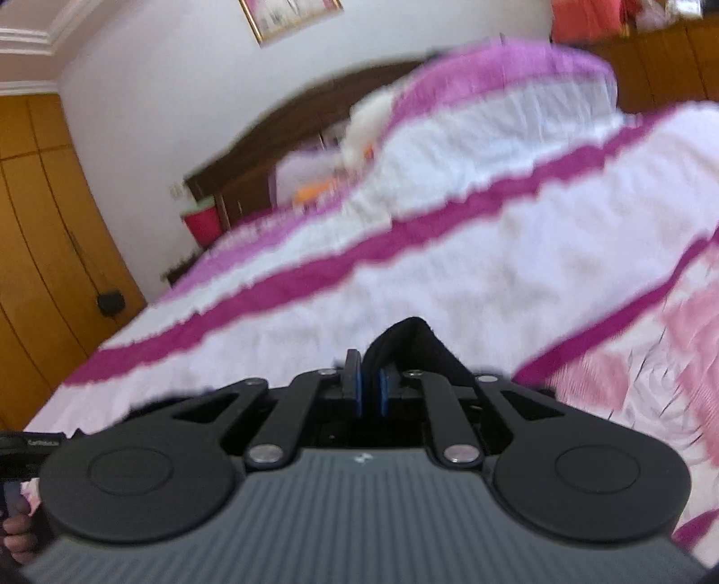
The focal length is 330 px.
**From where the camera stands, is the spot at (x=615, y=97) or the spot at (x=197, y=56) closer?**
spot at (x=615, y=97)

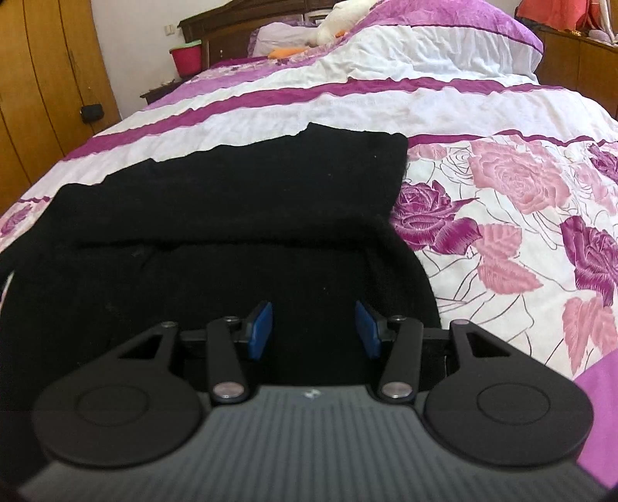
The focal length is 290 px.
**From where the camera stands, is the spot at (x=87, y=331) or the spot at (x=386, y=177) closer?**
spot at (x=87, y=331)

